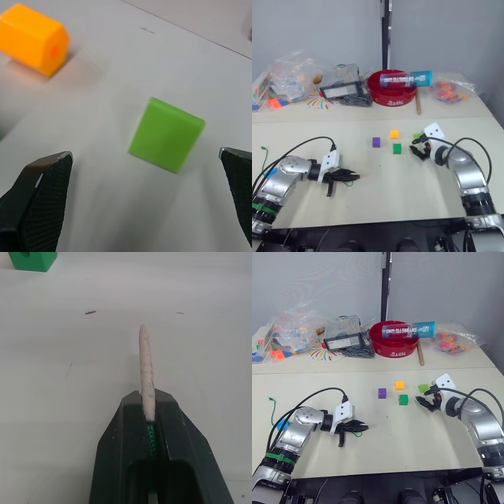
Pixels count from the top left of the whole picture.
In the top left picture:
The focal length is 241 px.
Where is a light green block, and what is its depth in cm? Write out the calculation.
Location: (165, 134)
Edges: (139, 124), (192, 148)
Span in pixels = sqrt((192 - 139)**2 + (148 - 124)**2) = 58 px
True span ~ 2.7 cm
Depth = focal length * true span / span in pixels = 241 * 2.7 / 58 = 11.2 cm
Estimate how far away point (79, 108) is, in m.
0.133
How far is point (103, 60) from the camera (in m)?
0.157
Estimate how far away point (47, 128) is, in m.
0.123
